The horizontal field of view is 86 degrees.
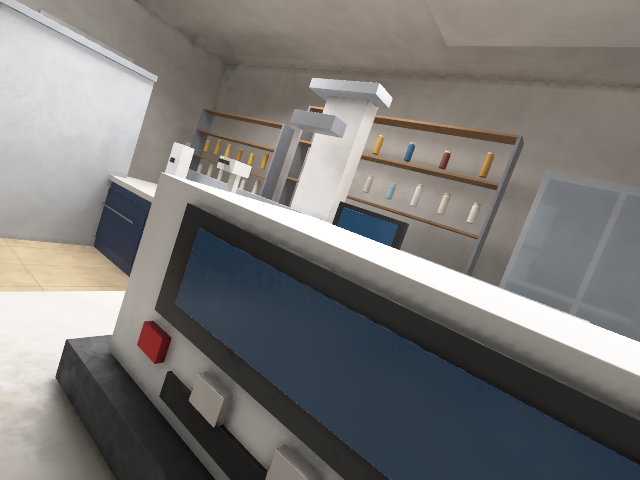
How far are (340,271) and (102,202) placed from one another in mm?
4613

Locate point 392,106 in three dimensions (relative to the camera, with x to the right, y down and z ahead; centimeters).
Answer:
(96.4, -177.5, 458.0)

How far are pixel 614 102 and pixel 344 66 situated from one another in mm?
3196

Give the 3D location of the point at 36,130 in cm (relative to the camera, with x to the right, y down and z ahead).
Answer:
(-288.0, -111.2, 350.0)

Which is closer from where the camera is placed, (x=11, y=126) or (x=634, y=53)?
(x=634, y=53)

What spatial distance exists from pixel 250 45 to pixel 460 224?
419.9 centimetres

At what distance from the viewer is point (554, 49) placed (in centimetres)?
306.7

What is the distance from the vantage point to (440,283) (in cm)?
44.3

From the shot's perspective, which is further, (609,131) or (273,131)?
(273,131)

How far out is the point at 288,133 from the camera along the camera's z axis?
471.2 centimetres

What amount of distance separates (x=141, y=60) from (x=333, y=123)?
4.39 meters

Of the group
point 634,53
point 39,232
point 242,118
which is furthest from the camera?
point 242,118

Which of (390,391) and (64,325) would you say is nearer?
(390,391)

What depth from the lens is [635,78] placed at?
3073 mm

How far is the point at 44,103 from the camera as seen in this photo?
3479 mm

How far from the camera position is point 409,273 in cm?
43.1

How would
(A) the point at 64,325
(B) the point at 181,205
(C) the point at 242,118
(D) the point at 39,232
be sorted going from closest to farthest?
(B) the point at 181,205 < (A) the point at 64,325 < (D) the point at 39,232 < (C) the point at 242,118

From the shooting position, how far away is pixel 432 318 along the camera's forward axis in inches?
14.33

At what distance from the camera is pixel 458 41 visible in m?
3.33

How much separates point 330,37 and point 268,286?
4.58 m

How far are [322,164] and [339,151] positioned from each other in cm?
22.1

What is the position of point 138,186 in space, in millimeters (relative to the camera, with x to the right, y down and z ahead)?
(-2089, -616, 3966)

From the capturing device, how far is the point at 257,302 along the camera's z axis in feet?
1.60
